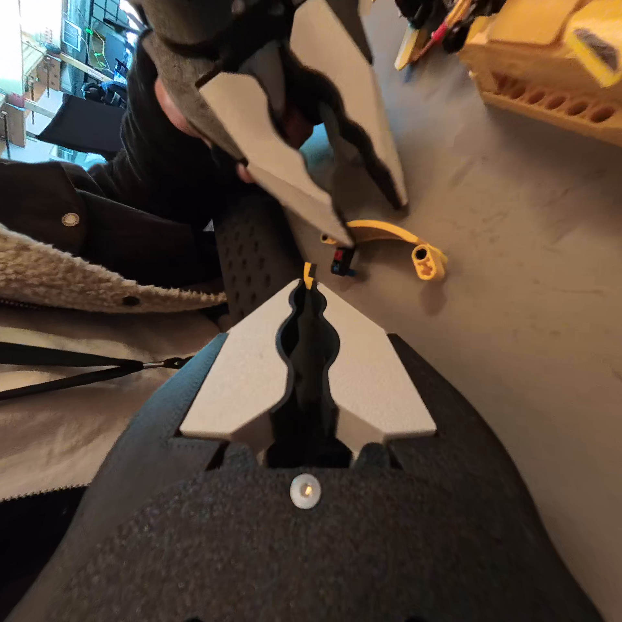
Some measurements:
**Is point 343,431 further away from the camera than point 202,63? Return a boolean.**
false

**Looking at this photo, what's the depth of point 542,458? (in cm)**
9.0 centimeters

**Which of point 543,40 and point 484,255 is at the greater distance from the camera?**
point 484,255

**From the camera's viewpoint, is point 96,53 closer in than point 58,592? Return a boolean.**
false

